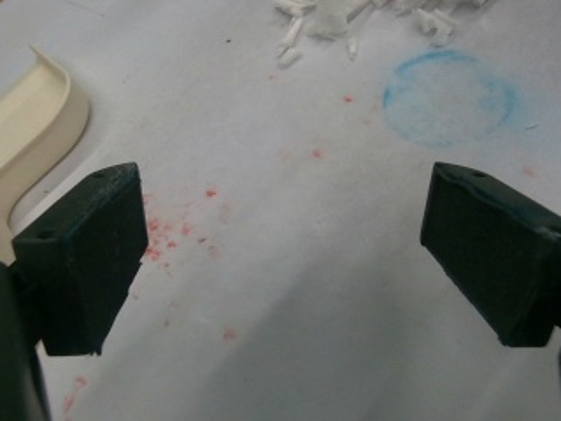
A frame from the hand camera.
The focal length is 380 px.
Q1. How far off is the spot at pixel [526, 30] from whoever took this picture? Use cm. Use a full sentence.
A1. In camera coordinates, the spot at pixel [526, 30] has a depth of 15.3 centimeters.

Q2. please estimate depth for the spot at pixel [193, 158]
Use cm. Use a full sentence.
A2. The spot at pixel [193, 158] lies at roughly 16.9 centimeters from the camera.

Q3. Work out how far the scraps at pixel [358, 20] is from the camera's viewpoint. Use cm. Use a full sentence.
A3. The scraps at pixel [358, 20] sit 18.4 centimeters from the camera.

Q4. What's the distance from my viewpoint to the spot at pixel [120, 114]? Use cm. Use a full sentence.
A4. The camera depth at the spot at pixel [120, 114] is 20.0 centimeters.

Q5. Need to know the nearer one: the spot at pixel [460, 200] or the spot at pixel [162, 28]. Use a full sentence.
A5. Between the spot at pixel [460, 200] and the spot at pixel [162, 28], the lens is nearest to the spot at pixel [460, 200].

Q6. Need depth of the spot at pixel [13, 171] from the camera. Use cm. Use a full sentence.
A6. From the viewpoint of this photo, the spot at pixel [13, 171] is 17.6 centimeters away.

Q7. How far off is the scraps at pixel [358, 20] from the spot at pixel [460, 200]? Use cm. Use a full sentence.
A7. The actual distance between the spot at pixel [460, 200] and the scraps at pixel [358, 20] is close to 13.8 centimeters.

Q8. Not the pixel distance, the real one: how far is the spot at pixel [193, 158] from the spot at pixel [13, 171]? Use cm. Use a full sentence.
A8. The direct distance between the spot at pixel [193, 158] and the spot at pixel [13, 171] works out to 9.0 centimeters.

